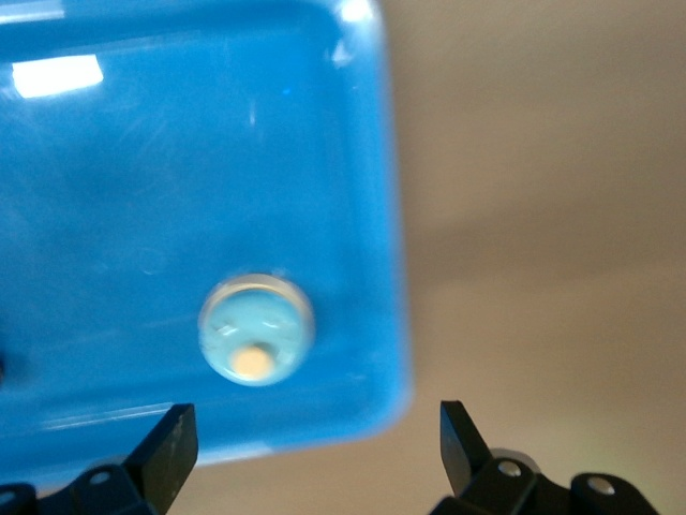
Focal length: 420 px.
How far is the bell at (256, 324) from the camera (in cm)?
24.4
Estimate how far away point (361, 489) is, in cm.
34.5
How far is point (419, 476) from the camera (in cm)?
34.4
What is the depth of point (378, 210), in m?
0.208
